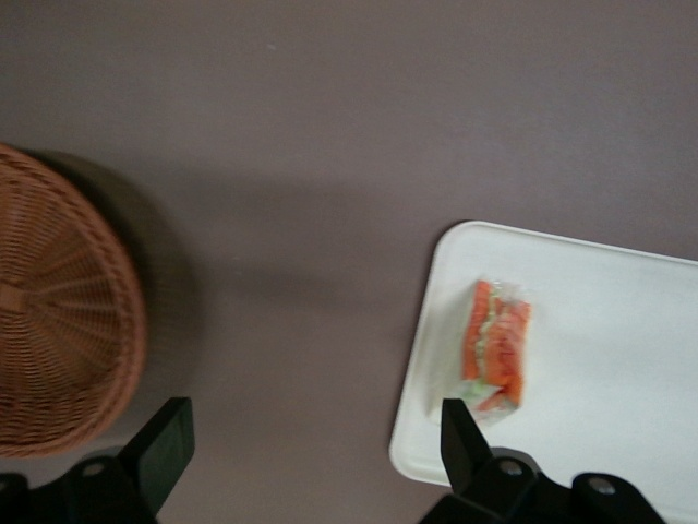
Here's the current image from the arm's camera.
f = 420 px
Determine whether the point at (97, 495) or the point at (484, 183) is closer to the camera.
point at (97, 495)
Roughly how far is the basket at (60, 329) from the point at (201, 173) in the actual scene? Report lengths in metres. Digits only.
0.207
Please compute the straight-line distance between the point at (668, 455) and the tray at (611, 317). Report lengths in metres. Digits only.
0.158
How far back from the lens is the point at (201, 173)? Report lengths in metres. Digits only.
0.373
